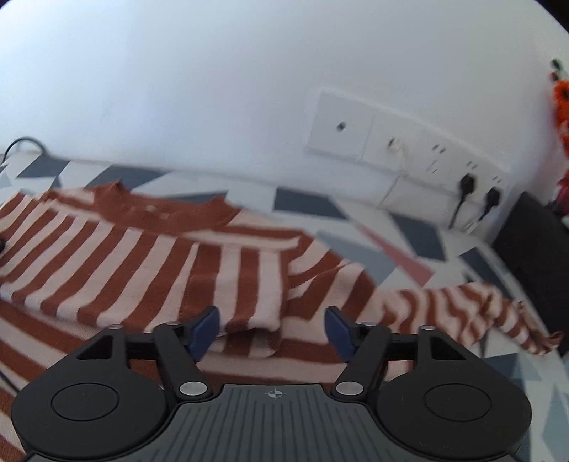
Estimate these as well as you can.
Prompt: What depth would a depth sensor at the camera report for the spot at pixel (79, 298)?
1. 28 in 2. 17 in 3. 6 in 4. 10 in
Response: 3

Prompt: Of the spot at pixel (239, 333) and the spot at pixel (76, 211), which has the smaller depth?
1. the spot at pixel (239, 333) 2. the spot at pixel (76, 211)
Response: 1

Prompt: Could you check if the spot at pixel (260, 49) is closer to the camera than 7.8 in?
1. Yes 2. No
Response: 2

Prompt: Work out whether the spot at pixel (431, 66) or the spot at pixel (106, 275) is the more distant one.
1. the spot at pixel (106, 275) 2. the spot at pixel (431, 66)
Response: 2

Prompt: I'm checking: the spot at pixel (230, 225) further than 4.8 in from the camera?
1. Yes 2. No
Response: 1

